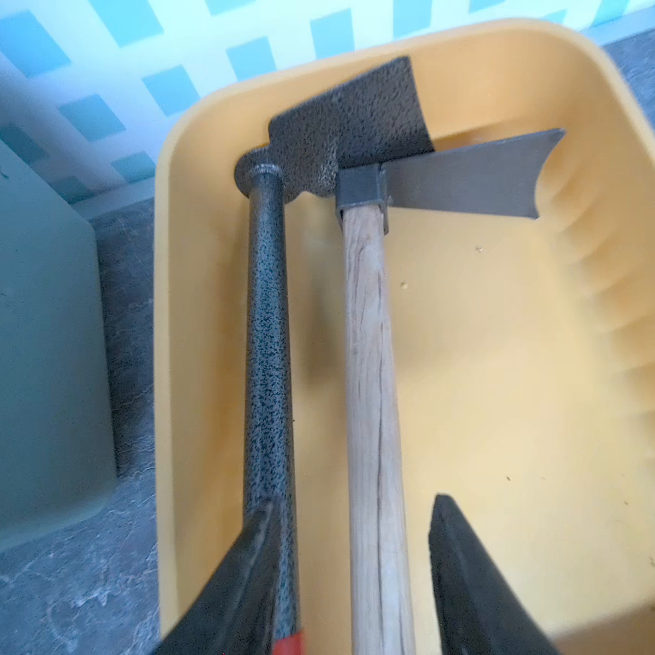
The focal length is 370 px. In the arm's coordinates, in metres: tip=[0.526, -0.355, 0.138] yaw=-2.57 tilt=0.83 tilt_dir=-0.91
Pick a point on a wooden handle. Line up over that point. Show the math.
Wooden handle: pixel (370, 339)
Where the gripper would land: (363, 503)
Gap right in the picture ≈ 0.004 m
Gap up in the picture ≈ 0.069 m
Picture right, in the arm's axes = (cos(yaw), sin(yaw)) = (cos(-2.57), sin(-2.57)) = (-0.841, -0.541)
Picture up, in the arm's axes = (-sin(yaw), cos(yaw)) = (0.541, -0.841)
Move = gap right × picture right + gap up × picture up = 0.004 × (-0.841, -0.541) + 0.069 × (0.541, -0.841) = (0.034, -0.060) m
Target = tip + move = (0.526, -0.355) + (0.034, -0.060) = (0.560, -0.415) m
Length of the move = √(0.034² + (-0.060)²) = 0.069 m
Lined up already (within 0.02 m)? 0.069 ≥ 0.02, so no
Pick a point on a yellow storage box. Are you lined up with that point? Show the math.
Yellow storage box: pixel (645, 317)
Where the gripper would land: (363, 503)
Gap right in the picture ≈ 0.151 m
Gap up in the picture ≈ 0.083 m
Picture right, in the arm's axes = (cos(yaw), sin(yaw)) = (cos(-2.57), sin(-2.57)) = (-0.841, -0.541)
Picture up, in the arm's axes = (-sin(yaw), cos(yaw)) = (0.541, -0.841)
Move = gap right × picture right + gap up × picture up = 0.151 × (-0.841, -0.541) + 0.083 × (0.541, -0.841) = (-0.082, -0.151) m
Target = tip + move = (0.526, -0.355) + (-0.082, -0.151) = (0.444, -0.506) m
Length of the move = √((-0.082)² + (-0.151)²) = 0.172 m
Lined up (within 0.02 m)? 0.172 ≥ 0.02, so no
